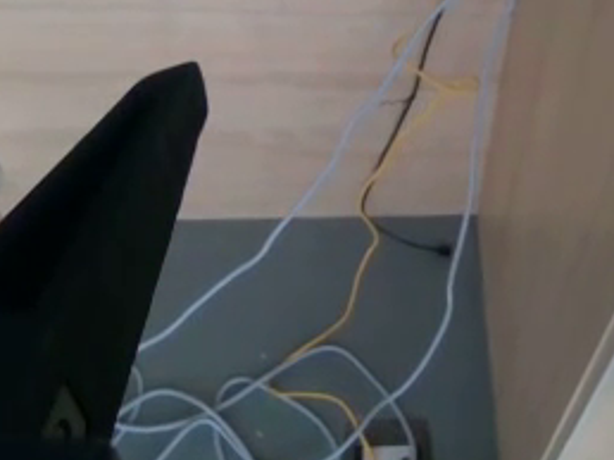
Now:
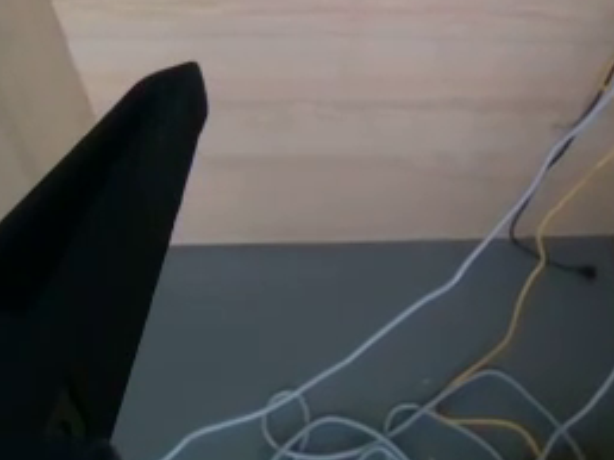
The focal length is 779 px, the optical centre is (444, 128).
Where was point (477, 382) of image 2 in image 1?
[314, 357]
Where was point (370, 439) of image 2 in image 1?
[197, 411]
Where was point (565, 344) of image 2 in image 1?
[408, 321]
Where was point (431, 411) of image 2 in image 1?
[264, 384]
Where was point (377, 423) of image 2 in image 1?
[208, 395]
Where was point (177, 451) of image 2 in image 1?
hidden
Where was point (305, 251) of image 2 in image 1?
hidden
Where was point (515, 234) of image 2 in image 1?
[371, 213]
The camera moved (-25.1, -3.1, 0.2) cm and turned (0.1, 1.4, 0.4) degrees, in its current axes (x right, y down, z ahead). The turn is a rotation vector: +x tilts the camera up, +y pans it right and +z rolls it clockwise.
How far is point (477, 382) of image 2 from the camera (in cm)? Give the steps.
In image 1: (314, 357)
Lens distortion: small
With the camera's turn undone = (314, 357) rotated by (-0.1, -1.4, -0.4) degrees = (296, 360)
Parallax in x = 296 - 477 = -181 px
Pixels from centre = 296 - 444 = -148 px
Depth = (focal length * move right - pixels from centre * move ahead) / parallax = (779 * (-25.1) - (-148) * 0.2) / (-181) = (-19552.9 - (-29.6)) / (-181) = -19523.3 / (-181) = 107.9 cm
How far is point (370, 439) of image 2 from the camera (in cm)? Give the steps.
In image 1: (197, 411)
Lens distortion: small
With the camera's turn undone = (197, 411) rotated by (-0.1, -1.4, -0.4) degrees = (178, 417)
Parallax in x = 178 - 370 = -192 px
Pixels from centre = 178 - 444 = -266 px
Depth = (focal length * move right - pixels from centre * move ahead) / parallax = (779 * (-25.1) - (-266) * 0.2) / (-192) = (-19552.9 - (-53.2)) / (-192) = -19499.7 / (-192) = 101.6 cm
